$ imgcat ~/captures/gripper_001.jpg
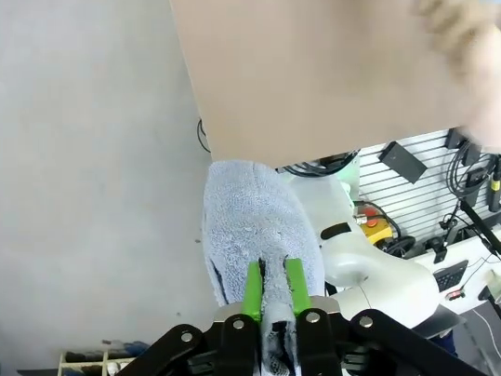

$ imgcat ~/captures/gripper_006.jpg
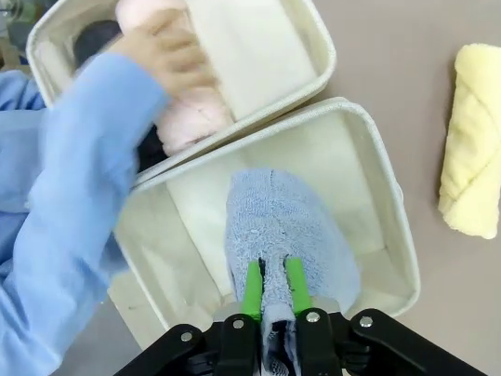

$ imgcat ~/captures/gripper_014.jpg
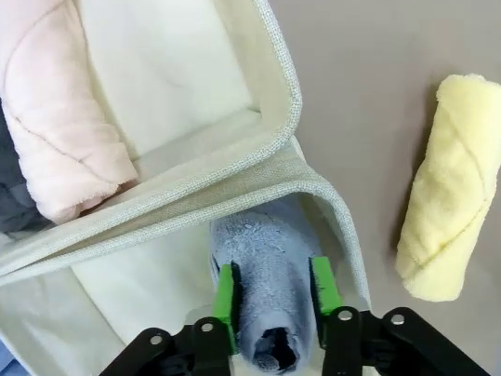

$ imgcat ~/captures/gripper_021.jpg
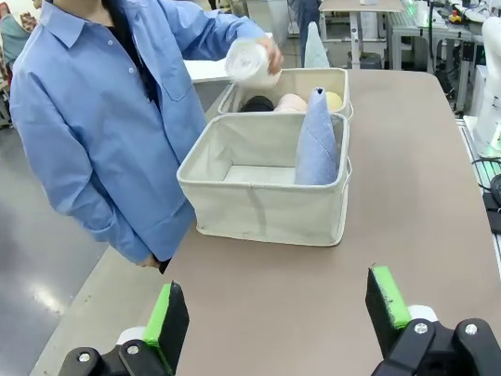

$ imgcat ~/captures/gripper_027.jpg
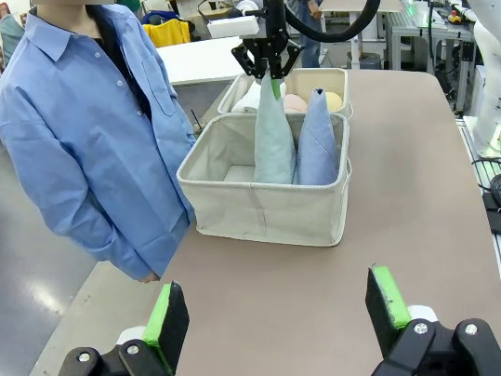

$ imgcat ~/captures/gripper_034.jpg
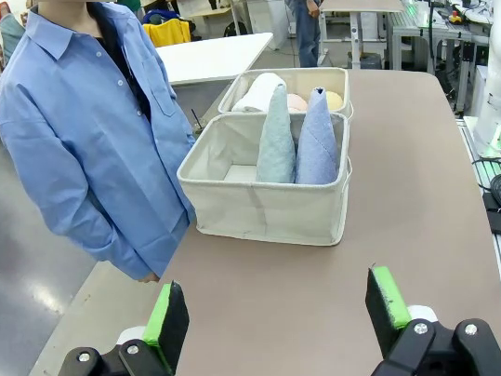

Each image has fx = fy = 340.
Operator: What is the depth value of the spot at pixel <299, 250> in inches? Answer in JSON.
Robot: {"value_in": 22.7}
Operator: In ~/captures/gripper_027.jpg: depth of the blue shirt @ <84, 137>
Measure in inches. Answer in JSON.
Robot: {"value_in": 19.0}
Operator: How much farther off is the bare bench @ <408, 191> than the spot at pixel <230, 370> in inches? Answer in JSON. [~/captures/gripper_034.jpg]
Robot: {"value_in": 7.9}
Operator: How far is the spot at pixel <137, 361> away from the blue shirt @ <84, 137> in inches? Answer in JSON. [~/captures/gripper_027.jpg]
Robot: {"value_in": 18.8}
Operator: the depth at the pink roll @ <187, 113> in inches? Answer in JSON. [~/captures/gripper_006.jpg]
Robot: {"value_in": 13.4}
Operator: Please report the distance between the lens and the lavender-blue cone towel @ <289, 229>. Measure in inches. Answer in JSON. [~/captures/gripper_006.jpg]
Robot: {"value_in": 7.0}
